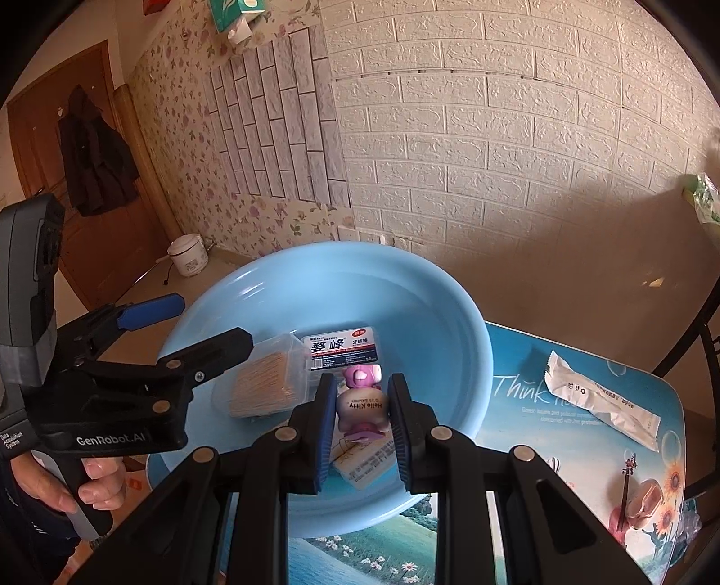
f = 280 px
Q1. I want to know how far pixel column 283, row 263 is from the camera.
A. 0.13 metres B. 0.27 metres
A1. B.

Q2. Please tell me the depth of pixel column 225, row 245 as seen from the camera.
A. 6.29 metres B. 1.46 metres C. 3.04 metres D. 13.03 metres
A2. B.

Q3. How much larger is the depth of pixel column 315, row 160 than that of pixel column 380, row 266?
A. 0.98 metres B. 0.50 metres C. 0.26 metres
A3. B.

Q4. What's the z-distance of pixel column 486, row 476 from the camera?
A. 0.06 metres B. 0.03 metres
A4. A.

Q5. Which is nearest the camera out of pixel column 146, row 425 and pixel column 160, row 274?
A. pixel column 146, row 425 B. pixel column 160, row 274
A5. A.

